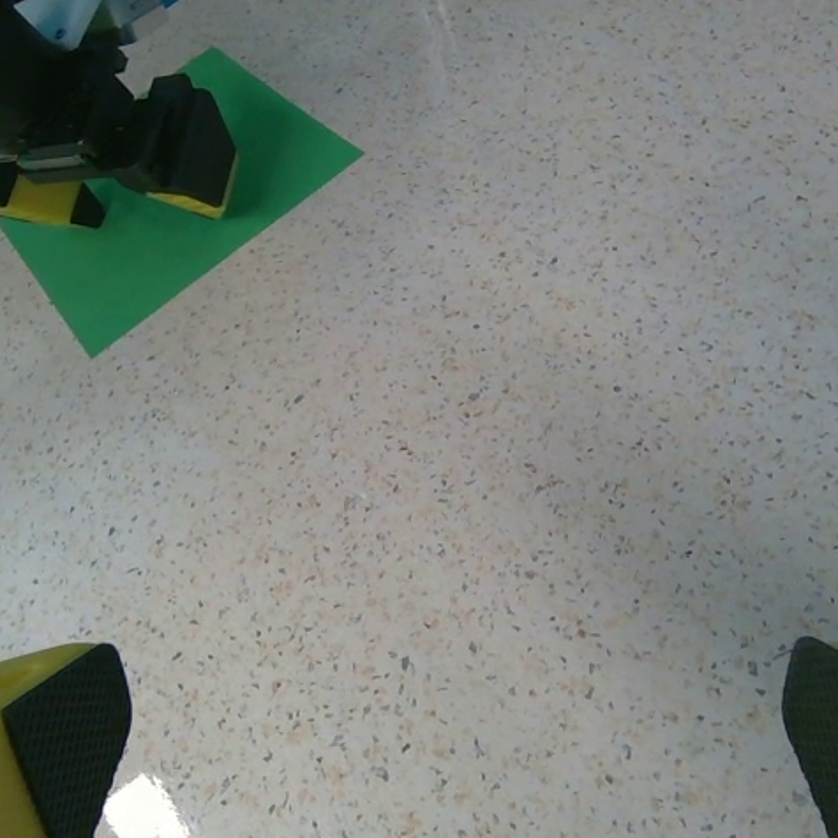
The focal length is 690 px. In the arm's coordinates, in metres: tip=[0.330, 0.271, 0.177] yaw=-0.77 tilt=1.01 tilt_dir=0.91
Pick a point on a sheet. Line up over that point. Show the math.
Sheet: at (277, 159)
Where the gripper would land: (548, 772)
Offset right in the picture: about -0.138 m
Offset up in the picture: about 0.342 m
Picture right, in the arm's axes = (cos(yaw), sin(yaw)) = (cos(-0.77), sin(-0.77)) = (0.718, -0.696)
Picture up, in the arm's axes = (-sin(yaw), cos(yaw)) = (0.696, 0.718)
Move = offset right * picture right + offset up * picture up = -0.138 * (0.718, -0.696) + 0.342 * (0.696, 0.718) = (0.139, 0.342) m
Goal = tip + move = (0.330, 0.271) + (0.139, 0.342) = (0.469, 0.613) m
Length of the move = sqrt(0.139^2 + 0.342^2) = 0.369 m
Lined up to begin with (within 0.02 m)? 0.369 >= 0.02, so no
